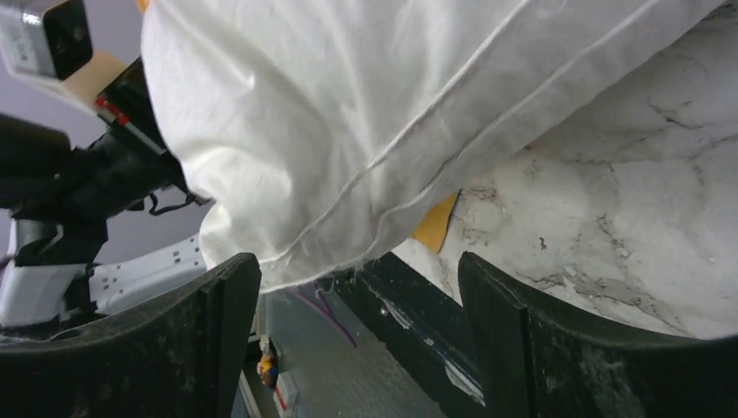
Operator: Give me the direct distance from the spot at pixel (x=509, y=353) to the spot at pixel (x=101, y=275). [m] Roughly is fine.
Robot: Approximately 0.57 meters.
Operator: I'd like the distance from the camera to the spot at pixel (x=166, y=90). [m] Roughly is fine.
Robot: Around 0.16 meters.
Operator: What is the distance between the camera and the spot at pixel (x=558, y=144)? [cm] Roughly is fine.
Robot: Its depth is about 26 centimeters.
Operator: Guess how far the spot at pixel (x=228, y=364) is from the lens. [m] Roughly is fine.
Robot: Looks like 0.11 meters.
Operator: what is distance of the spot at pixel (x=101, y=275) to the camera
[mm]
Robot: 497 millimeters, roughly.
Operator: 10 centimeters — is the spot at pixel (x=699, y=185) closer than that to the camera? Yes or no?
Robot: No
